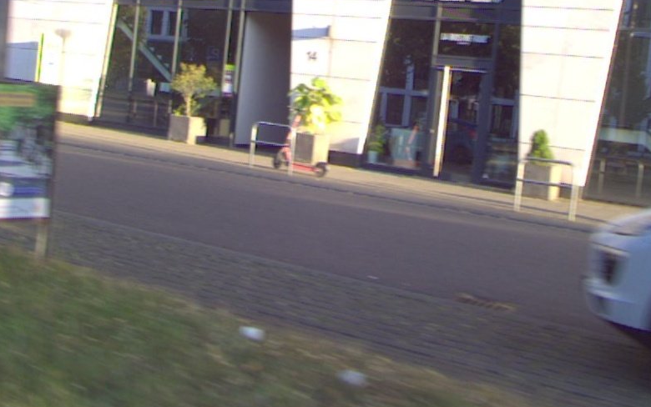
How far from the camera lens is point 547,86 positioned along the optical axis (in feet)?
51.8

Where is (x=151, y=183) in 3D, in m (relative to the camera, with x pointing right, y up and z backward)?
(-2.62, 0.31, -12.39)

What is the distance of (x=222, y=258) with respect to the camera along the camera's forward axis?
7520 mm

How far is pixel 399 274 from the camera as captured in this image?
782 cm

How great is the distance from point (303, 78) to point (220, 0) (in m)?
3.09

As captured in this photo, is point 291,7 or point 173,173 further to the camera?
point 291,7

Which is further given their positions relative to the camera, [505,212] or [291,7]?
[291,7]

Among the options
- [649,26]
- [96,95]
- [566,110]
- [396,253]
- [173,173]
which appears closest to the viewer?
[396,253]

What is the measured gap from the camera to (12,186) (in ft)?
17.6

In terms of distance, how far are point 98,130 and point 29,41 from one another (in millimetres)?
3930

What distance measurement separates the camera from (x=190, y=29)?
22.9 meters

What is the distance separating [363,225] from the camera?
10.5m

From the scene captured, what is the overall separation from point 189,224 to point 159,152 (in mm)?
7926

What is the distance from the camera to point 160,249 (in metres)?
7.51

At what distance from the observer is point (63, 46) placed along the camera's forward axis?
21777 mm

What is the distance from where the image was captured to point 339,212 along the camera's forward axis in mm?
11412

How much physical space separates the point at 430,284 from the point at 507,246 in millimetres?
2778

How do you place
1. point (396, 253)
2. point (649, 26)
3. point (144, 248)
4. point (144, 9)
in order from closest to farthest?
point (144, 248)
point (396, 253)
point (649, 26)
point (144, 9)

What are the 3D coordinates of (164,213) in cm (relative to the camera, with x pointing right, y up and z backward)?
(-192, -10, -986)

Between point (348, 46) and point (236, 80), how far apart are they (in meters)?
3.06

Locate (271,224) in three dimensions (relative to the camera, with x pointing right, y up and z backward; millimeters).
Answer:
(-634, -237, -9788)

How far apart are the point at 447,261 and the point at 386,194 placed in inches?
190

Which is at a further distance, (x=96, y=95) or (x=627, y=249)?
(x=96, y=95)
